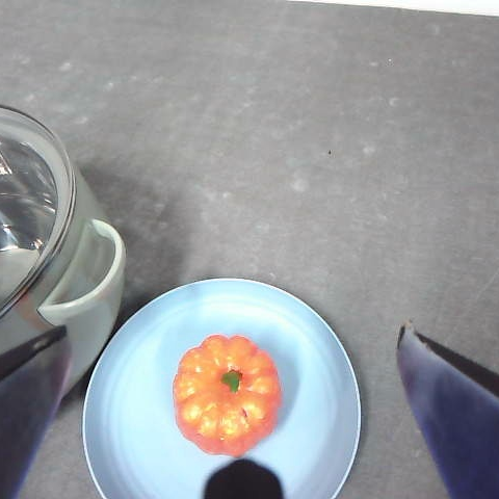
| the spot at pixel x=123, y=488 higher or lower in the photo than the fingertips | Lower. |
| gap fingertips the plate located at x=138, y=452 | 25.1 cm. |
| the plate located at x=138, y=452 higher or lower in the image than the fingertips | Lower. |
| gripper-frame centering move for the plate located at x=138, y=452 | Left 7.0 cm / down 18.9 cm. |
